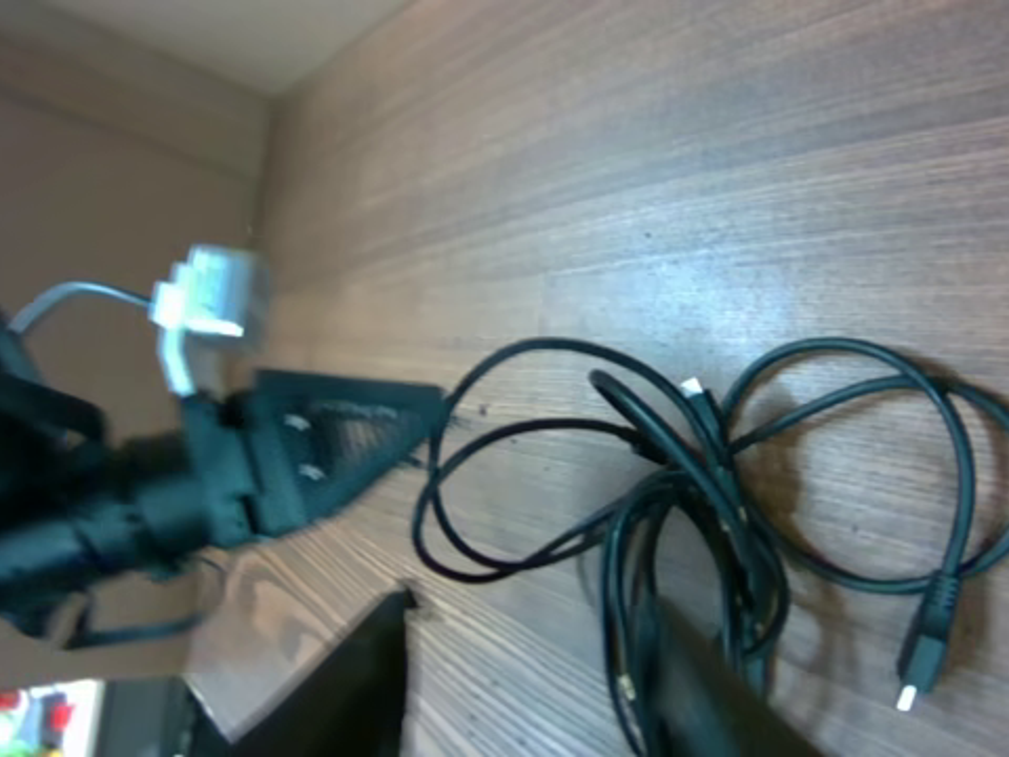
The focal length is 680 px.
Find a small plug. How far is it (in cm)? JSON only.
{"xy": [923, 655], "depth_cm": 24.4}
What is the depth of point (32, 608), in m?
0.280
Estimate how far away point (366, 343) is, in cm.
63.0
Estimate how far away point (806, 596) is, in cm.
29.4
